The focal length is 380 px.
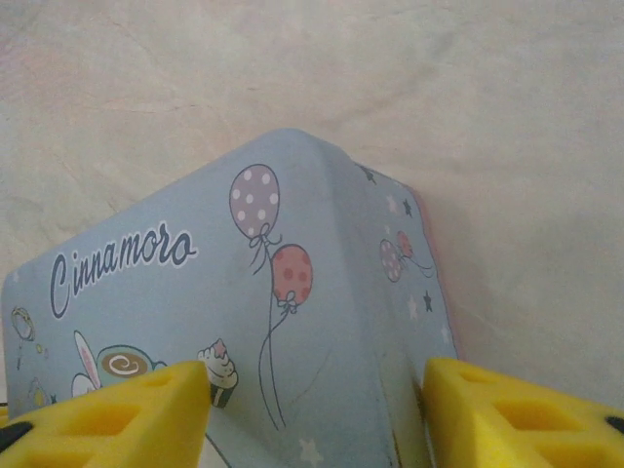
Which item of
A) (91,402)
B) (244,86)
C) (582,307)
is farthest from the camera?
(244,86)

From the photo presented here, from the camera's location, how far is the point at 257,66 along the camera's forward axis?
0.620 ft

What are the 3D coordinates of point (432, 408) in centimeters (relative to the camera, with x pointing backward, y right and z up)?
(-8.2, 2.7, -3.7)

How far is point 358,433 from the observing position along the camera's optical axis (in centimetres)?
7.3

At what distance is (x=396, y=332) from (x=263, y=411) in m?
0.035

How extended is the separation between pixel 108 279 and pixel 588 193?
15.7 centimetres

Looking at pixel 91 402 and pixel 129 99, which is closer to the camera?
pixel 91 402

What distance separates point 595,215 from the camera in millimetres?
113

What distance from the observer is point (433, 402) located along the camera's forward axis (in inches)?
3.22

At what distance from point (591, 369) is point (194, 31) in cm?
23.9

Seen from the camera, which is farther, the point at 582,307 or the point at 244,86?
the point at 244,86

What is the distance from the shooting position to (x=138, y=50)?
9.71 inches

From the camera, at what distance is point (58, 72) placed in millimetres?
308

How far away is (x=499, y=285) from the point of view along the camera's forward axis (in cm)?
12.7

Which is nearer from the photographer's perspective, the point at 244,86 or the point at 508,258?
the point at 508,258

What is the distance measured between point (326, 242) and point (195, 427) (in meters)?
0.051

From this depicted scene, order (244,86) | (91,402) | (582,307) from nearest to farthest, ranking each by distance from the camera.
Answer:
(91,402) → (582,307) → (244,86)

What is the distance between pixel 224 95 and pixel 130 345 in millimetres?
136

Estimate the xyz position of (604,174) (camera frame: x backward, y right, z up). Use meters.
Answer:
(-0.112, 0.088, 0.018)

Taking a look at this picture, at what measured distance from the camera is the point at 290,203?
0.088 m

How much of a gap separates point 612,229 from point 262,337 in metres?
0.105

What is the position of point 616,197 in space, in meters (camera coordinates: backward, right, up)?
(-0.111, 0.090, 0.011)

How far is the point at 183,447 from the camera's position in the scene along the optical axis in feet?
0.255
